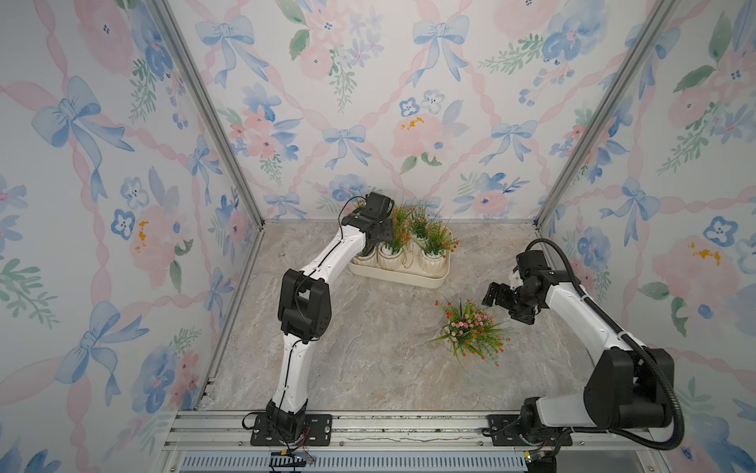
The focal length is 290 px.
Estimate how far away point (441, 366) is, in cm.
86.5
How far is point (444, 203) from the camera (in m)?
1.22
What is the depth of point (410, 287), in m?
1.03
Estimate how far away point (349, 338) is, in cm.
92.0
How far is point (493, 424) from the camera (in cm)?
76.5
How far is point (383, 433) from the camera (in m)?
0.76
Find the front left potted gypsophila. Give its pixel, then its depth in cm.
(438, 238), 98.3 cm
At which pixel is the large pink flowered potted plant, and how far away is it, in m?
(471, 330), 0.763 m
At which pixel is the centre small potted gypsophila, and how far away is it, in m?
(419, 221), 1.036 m
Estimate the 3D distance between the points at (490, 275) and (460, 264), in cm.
11.2
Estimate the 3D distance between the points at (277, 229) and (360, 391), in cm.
72.6
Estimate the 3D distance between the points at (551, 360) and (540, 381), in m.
0.08
